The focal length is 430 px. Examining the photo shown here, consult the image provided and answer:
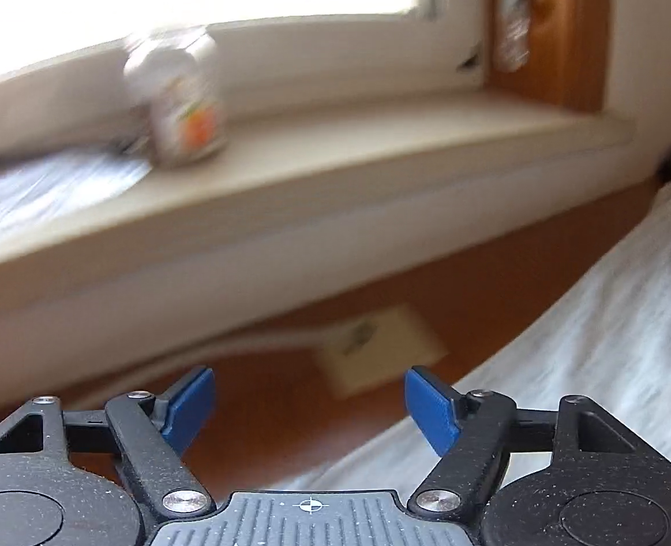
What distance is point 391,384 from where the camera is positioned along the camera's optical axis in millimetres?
242

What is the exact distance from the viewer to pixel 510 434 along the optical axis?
3.41 inches

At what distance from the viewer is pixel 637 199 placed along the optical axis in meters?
0.469

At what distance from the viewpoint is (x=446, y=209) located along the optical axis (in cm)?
33.4

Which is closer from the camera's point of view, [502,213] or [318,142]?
[318,142]

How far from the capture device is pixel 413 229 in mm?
327

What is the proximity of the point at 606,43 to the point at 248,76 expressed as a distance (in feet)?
1.139

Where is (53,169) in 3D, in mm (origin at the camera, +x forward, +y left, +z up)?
(209, 163, 61)

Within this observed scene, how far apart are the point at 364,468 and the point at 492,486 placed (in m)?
0.116

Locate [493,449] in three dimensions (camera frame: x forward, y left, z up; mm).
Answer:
(76, -31, -34)

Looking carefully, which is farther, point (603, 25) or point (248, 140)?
point (603, 25)

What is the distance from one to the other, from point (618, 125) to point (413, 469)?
39.0 cm

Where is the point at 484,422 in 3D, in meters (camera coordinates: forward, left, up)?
(0.087, -0.033, -0.032)

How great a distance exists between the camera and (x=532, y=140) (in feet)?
0.965

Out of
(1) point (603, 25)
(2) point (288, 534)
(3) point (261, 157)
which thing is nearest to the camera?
(2) point (288, 534)

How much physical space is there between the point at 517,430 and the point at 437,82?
1.247 feet

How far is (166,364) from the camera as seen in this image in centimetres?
24.8

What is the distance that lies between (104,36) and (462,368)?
34.3 cm

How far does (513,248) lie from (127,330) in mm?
317

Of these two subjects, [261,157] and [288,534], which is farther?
[261,157]

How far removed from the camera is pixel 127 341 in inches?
9.86

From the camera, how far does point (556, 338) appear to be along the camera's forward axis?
239 millimetres

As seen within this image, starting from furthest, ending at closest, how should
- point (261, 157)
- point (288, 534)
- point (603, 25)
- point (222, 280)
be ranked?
point (603, 25) > point (222, 280) > point (261, 157) > point (288, 534)
